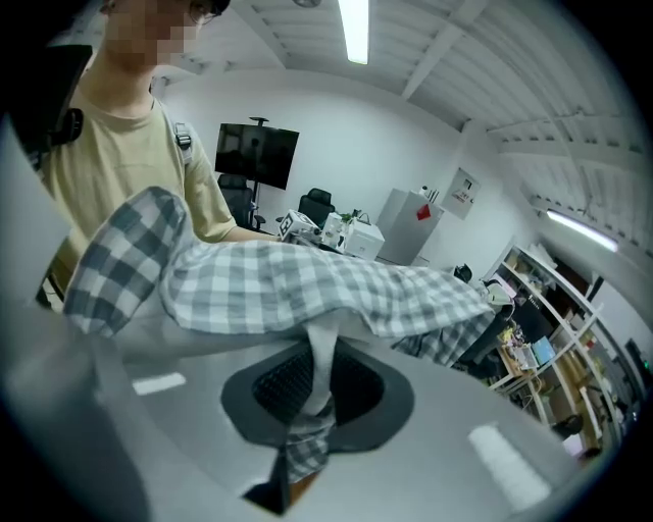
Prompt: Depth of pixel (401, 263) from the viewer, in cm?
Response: 183.7

